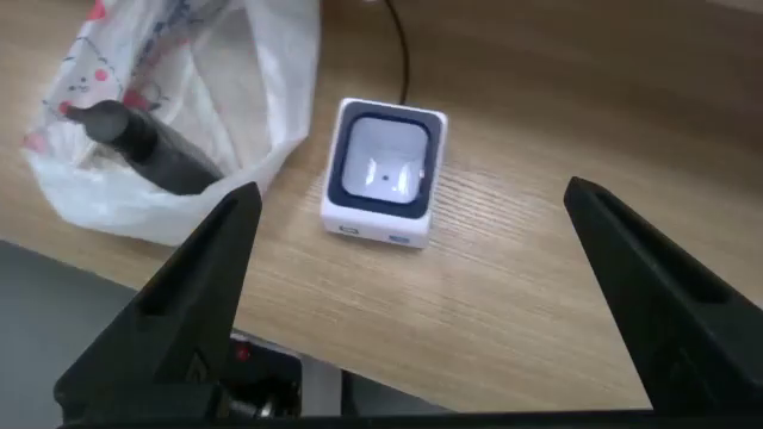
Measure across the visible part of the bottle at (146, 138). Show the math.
Physical size ~ 3.7 cm
Endpoints: (129, 162), (159, 122)
Size in the image = sqrt((159 - 129)**2 + (162 - 122)**2) = 50 px
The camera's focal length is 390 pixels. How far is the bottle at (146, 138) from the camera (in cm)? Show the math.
Distance from the camera = focal length * physical size / size in the image = 390 * 3.7 / 50 = 28.9 cm
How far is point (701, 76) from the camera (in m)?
0.397
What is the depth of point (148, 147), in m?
0.283
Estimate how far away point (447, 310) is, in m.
0.353
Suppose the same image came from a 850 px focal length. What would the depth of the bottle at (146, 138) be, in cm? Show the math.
Distance from the camera = focal length * physical size / size in the image = 850 * 3.7 / 50 = 62.9 cm
